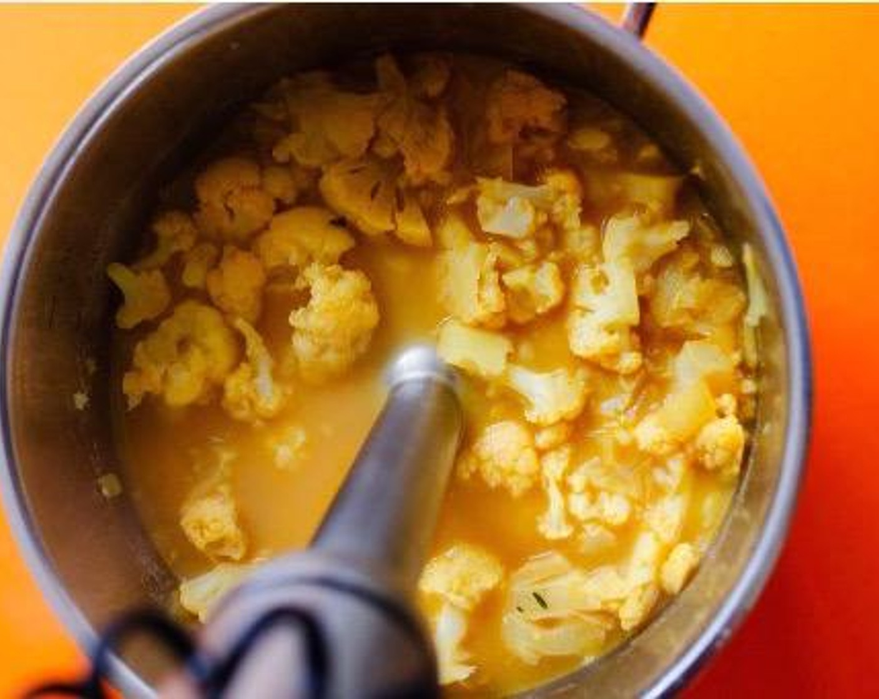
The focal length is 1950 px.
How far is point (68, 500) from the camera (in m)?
0.618
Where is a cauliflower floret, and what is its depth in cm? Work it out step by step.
Location: (412, 127)
Edges: (379, 57), (439, 181)
Size in the image = sqrt((439 - 379)^2 + (181 - 57)^2) = 138 px
Real size ≈ 4.4 cm
Depth = focal length * real size / size in the image = 1950 * 4.4 / 138 = 62.2 cm
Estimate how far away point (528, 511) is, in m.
0.619
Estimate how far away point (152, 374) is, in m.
0.635
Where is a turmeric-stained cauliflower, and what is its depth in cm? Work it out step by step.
Location: (457, 601)
Edges: (445, 684), (466, 543)
Size in the image = sqrt((466 - 445)^2 + (684 - 543)^2) = 143 px
Real size ≈ 4.5 cm
Depth = focal length * real size / size in the image = 1950 * 4.5 / 143 = 61.4 cm
